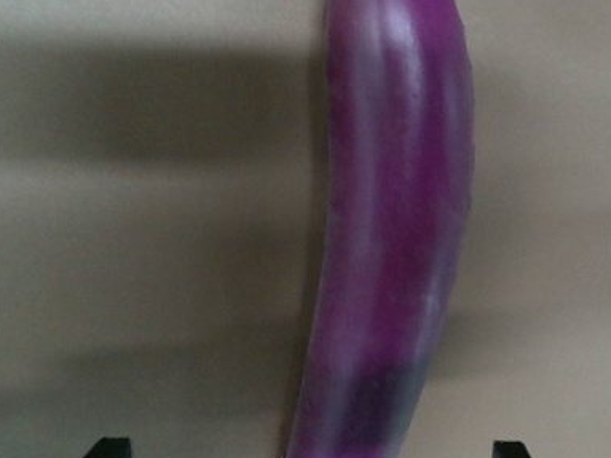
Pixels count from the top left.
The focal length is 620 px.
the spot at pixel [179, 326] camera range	19.3 centimetres
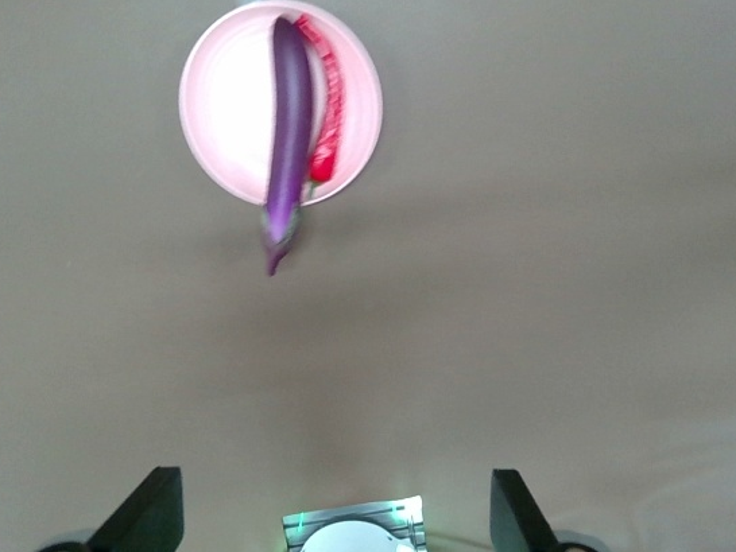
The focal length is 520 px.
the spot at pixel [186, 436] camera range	67.3 centimetres
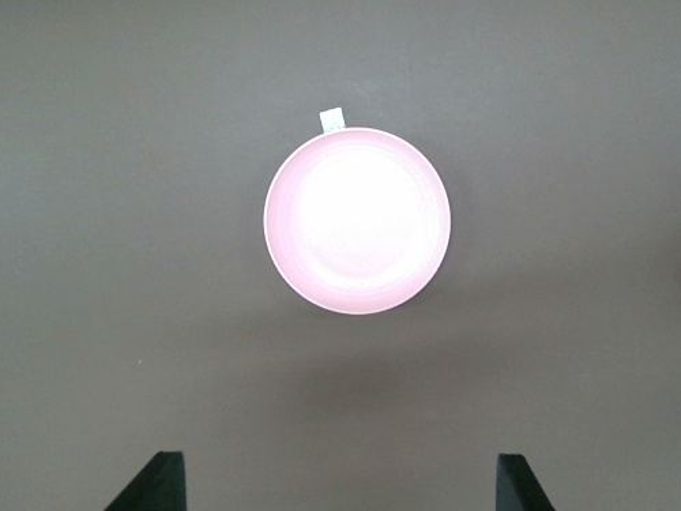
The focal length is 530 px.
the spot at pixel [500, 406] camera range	60.0 centimetres
